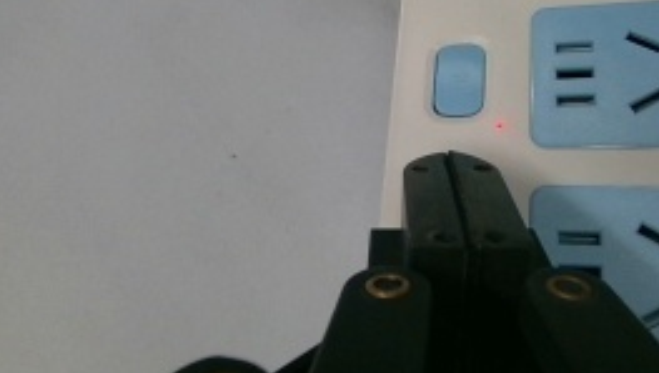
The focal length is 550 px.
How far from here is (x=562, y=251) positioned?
10.1 cm

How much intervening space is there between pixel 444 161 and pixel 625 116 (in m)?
0.038

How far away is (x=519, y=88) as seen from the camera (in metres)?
0.112

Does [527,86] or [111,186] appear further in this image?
[111,186]

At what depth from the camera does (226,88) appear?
0.177m

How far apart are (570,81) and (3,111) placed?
196 mm

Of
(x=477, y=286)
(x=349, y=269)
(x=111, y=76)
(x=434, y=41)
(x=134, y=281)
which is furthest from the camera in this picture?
(x=111, y=76)

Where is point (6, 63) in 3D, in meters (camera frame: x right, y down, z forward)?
(-0.121, -0.047, 0.218)

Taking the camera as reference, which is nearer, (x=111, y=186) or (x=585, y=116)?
(x=585, y=116)

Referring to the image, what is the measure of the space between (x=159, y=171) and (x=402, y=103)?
8.9 cm

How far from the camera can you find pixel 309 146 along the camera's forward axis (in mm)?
160

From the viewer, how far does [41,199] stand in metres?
0.191

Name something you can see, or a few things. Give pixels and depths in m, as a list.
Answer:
- small red light (499, 123): 0.112 m

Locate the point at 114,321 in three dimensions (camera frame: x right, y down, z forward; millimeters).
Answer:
(-61, 39, 166)

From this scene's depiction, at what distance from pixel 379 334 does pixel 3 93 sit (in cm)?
20.3

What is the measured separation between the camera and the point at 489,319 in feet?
0.243

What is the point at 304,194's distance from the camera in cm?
15.6

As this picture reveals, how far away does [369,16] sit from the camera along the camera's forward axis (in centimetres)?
16.5
